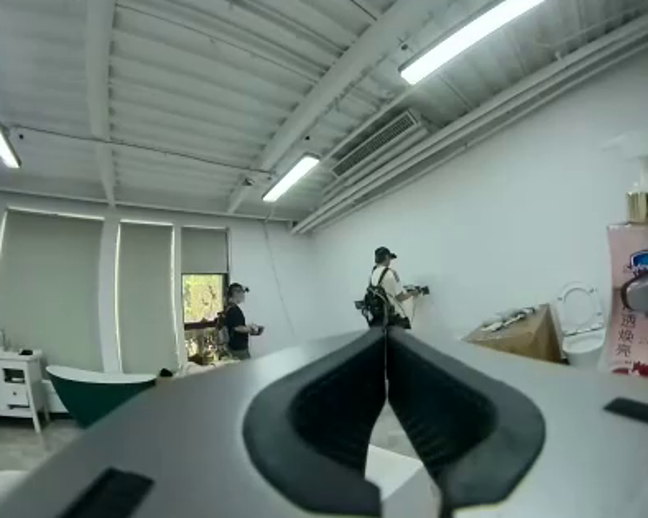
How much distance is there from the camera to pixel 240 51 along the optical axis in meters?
1.348

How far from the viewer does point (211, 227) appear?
3.736 metres

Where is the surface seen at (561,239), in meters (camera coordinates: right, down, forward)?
(2.042, -0.078, 1.560)

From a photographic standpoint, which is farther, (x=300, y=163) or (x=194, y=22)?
(x=300, y=163)

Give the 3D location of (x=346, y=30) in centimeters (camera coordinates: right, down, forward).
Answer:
(7.5, -150.7, 122.8)

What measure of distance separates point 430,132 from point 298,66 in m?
1.501

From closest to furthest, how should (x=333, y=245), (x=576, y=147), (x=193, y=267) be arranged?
(x=576, y=147) < (x=193, y=267) < (x=333, y=245)

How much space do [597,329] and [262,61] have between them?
3187mm

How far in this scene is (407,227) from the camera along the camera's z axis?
114.42 inches

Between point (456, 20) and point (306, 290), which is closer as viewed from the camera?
point (456, 20)

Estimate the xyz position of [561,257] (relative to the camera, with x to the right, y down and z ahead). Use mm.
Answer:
(2039, 86, 1577)

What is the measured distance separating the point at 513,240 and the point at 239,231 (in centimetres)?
373.3

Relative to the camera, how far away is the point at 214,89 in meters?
1.668

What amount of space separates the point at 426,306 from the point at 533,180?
5.926 ft

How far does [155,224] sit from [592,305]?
4940 millimetres

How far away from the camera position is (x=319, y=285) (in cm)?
444.1

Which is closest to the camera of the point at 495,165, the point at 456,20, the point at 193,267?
the point at 456,20

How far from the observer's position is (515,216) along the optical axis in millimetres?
1873

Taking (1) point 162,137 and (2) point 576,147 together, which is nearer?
(2) point 576,147

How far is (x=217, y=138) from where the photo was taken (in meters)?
2.283

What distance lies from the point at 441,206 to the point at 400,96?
53.07 inches

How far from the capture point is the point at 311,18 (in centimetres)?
114.9

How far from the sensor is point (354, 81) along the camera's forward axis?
5.523ft
